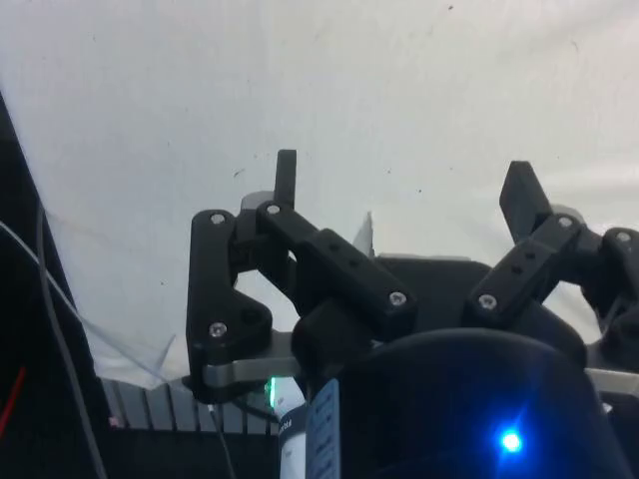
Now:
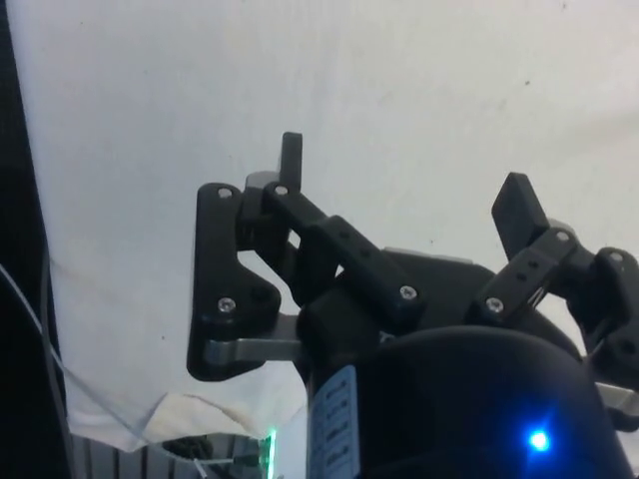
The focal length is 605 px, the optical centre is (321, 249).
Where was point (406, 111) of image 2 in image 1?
[340, 47]
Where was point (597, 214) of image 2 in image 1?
[544, 128]
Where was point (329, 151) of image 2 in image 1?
[276, 93]
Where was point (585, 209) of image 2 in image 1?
[531, 125]
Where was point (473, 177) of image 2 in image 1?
[416, 104]
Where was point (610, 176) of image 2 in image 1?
[549, 89]
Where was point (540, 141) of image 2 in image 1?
[474, 62]
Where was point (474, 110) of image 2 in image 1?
[404, 39]
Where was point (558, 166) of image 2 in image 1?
[496, 85]
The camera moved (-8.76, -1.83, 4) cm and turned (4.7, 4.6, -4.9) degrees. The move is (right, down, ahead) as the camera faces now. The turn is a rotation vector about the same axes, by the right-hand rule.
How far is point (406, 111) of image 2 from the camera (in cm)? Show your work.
Same point in image 1: (340, 47)
Lens distortion: small
Corrected for the turn = (340, 47) rotated by (-4.7, -4.6, 4.9) degrees = (306, 101)
Disparity in x = 306 − 406 = -100 px
Pixels from centre = 306 − 321 = -15 px
Depth = (focal length × move right − pixels from centre × move ahead) ÷ disparity = (605 × (-8.76) − (-15) × 4) ÷ (-100) = (-5299.8 − (-60)) ÷ (-100) = -5239.8 ÷ (-100) = 52.4 cm
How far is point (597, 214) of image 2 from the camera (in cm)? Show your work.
Same point in image 1: (544, 128)
Lens distortion: small
Corrected for the turn = (544, 128) rotated by (-4.7, -4.6, 4.9) degrees = (495, 198)
Disparity in x = 495 − 597 = -102 px
Pixels from centre = 495 − 321 = 174 px
Depth = (focal length × move right − pixels from centre × move ahead) ÷ disparity = (605 × (-8.76) − 174 × 4) ÷ (-102) = (-5299.8 − 696) ÷ (-102) = -5995.8 ÷ (-102) = 58.8 cm
